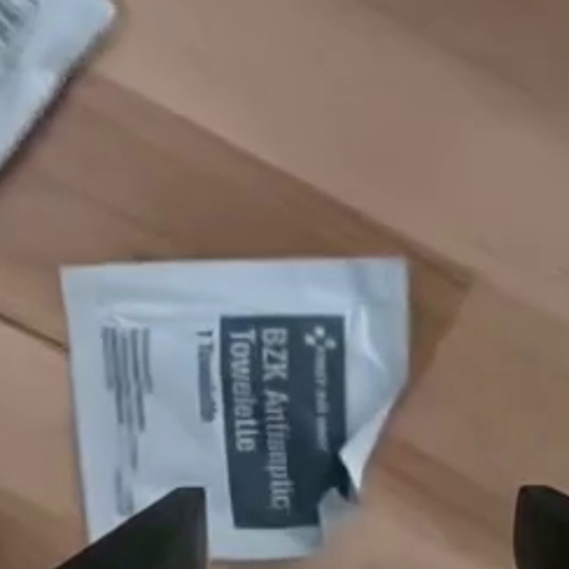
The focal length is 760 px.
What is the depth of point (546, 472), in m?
0.13
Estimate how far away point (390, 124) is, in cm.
11.4
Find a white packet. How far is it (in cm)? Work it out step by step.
Position in the image: (236, 357)
Edge pixels: (77, 413), (390, 407)
Size in the image = √((390 − 77)² + (413 − 407)²) = 313 px
Physical size ≈ 5.3 cm
Depth = focal length × physical size ÷ size in the image = 760 × 5.3 ÷ 313 = 12.9 cm
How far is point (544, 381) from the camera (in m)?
0.12
